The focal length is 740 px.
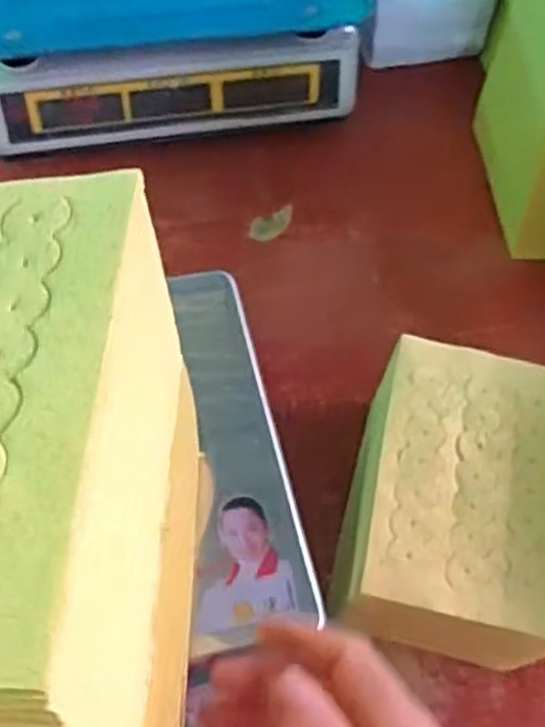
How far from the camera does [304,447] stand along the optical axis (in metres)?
0.520

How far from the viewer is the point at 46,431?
184mm

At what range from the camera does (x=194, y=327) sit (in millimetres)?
442

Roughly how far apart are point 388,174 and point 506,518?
35.4 cm

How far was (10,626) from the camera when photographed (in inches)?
6.16

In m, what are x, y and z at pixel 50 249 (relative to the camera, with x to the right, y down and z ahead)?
(-0.068, -0.035, 0.226)

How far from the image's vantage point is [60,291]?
0.706ft

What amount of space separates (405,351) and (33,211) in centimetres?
26.4

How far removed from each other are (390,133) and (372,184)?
0.060 m

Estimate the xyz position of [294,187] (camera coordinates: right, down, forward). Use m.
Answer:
(0.019, -0.153, 0.648)

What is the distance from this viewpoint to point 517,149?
606mm

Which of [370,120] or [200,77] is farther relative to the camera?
[370,120]

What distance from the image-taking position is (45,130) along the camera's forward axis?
1.989ft

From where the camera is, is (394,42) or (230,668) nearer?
(230,668)

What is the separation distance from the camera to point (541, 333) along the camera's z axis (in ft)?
1.895

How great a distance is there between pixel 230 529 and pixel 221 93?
391 millimetres

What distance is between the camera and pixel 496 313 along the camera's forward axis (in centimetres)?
58.5

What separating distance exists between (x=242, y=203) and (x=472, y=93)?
0.251 meters

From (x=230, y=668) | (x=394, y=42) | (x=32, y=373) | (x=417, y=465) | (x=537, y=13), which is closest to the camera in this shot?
(x=32, y=373)

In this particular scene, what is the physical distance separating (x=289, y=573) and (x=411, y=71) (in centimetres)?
53.3

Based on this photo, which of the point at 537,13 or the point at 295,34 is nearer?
the point at 537,13

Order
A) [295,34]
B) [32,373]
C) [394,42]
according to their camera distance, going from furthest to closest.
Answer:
[394,42] > [295,34] > [32,373]

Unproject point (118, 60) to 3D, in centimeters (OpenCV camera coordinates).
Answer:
(-12.4, -24.3, 60.1)
